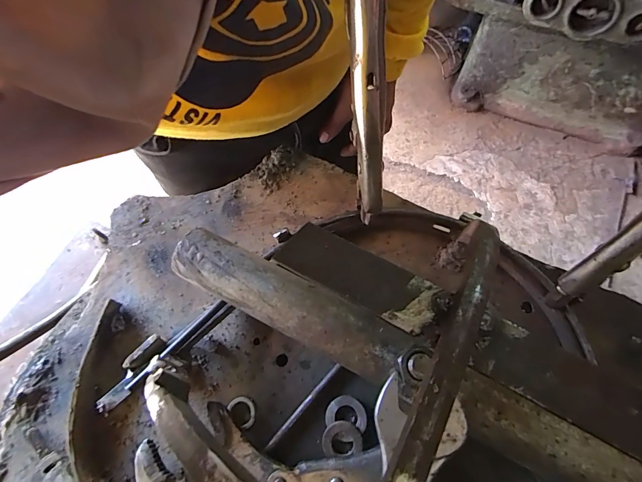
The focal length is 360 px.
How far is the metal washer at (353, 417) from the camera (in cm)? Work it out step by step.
Opposite edges: (325, 414), (366, 414)
Actual size ≈ 2.5 cm
Size in the image = 366 − 325 = 41 px
Distance = focal length × actual size ÷ size in the image = 360 × 2.5 ÷ 41 = 22.0 cm
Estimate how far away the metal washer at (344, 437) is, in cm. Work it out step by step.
Opposite edges: (321, 440), (362, 440)
Actual size ≈ 2.4 cm
Size in the image = 362 − 321 = 41 px
Distance = focal length × actual size ÷ size in the image = 360 × 2.4 ÷ 41 = 21.1 cm
